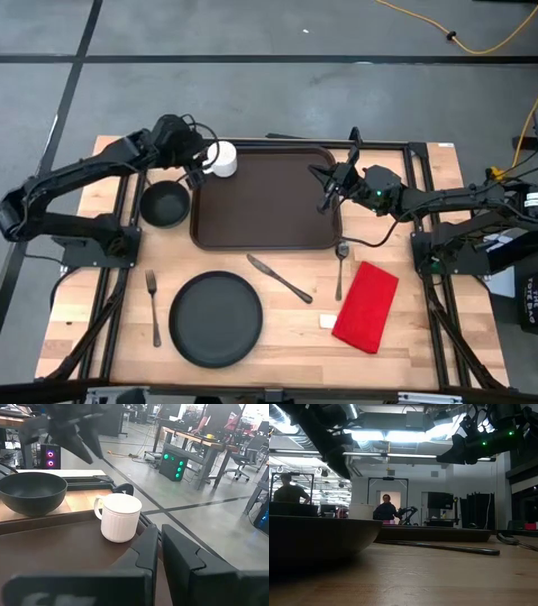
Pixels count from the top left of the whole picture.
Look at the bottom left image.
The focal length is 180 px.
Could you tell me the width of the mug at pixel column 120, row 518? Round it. 9 centimetres
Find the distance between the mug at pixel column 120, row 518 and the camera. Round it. 39 centimetres
